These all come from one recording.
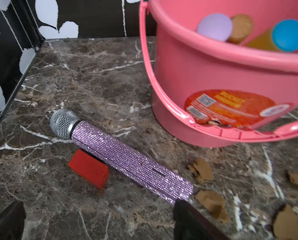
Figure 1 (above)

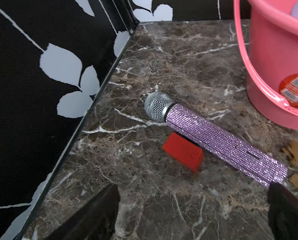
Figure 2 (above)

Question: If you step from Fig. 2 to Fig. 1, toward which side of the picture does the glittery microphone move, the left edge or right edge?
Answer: left edge

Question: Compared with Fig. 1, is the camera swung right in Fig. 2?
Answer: no

